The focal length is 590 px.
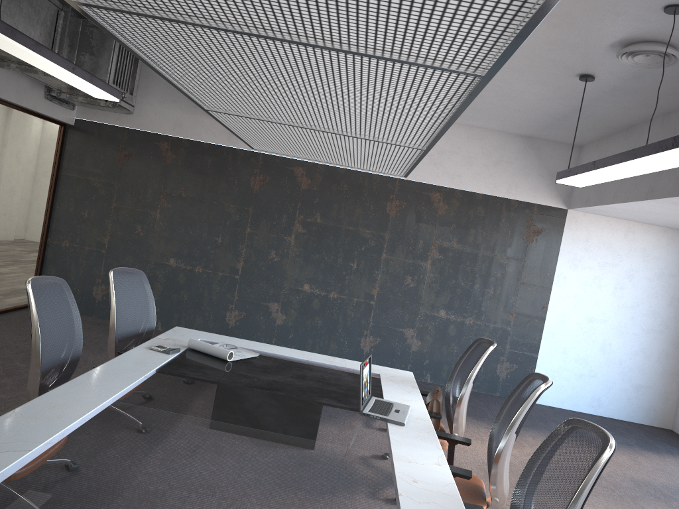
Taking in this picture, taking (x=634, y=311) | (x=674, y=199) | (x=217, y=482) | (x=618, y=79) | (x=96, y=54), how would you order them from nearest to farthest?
(x=217, y=482), (x=618, y=79), (x=674, y=199), (x=96, y=54), (x=634, y=311)

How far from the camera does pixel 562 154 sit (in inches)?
296

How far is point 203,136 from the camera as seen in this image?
764cm

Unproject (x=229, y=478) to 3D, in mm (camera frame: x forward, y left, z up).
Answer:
(2213, 413, -842)

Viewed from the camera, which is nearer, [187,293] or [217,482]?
[217,482]

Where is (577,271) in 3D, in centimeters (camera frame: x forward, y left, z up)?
(756, -306, -22)

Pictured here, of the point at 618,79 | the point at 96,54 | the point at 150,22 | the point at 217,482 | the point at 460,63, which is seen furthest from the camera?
the point at 96,54

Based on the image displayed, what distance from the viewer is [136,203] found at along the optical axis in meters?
7.71

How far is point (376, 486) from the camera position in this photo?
7.81 ft

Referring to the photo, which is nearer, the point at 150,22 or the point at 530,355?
the point at 150,22

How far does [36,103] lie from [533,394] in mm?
6349

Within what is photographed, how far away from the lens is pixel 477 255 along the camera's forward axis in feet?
24.9

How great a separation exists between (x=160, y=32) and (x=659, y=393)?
7703mm

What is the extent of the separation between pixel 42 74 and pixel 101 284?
324 centimetres

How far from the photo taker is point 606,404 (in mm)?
7601

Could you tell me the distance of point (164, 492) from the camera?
202 cm

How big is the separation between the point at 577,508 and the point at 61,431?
197 cm

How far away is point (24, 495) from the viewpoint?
1.83 meters

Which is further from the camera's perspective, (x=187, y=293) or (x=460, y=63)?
(x=187, y=293)

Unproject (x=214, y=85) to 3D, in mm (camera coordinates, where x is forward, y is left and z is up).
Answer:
(2844, 605, 816)

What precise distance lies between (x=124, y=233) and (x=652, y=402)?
7208 mm

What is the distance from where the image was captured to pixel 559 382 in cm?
761

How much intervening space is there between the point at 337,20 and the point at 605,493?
4727 mm
